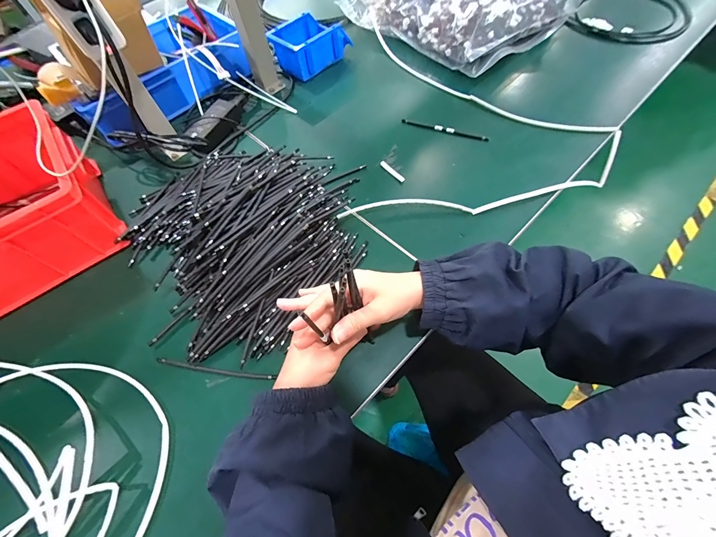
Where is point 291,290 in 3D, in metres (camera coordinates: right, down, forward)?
(-0.087, 0.029, 0.429)

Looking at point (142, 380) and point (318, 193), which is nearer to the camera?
point (142, 380)

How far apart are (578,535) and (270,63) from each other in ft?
2.602

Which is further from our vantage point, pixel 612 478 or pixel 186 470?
pixel 186 470

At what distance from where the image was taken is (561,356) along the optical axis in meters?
0.363

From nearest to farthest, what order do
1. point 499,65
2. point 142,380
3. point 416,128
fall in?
point 142,380
point 416,128
point 499,65

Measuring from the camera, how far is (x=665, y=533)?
0.156m

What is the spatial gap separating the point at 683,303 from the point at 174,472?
506 mm

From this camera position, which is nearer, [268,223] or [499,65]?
[268,223]

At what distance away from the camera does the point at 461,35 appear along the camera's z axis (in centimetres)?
63.7

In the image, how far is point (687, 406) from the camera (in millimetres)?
196

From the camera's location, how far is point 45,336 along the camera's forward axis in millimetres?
455

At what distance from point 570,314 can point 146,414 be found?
48.6 cm

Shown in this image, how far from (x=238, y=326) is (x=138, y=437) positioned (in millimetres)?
163

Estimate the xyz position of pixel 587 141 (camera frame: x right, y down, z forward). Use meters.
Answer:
(0.395, -0.219, 0.562)

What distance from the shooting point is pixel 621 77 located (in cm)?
70.7

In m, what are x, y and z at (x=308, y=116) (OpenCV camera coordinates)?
(-0.099, -0.301, 0.644)

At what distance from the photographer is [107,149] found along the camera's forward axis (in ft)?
2.068

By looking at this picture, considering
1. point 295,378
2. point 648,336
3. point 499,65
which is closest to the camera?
point 648,336

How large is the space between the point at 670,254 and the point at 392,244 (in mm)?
1332

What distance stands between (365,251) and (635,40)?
75.1 centimetres

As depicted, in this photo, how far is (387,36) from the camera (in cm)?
75.2

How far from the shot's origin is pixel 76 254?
0.477 meters
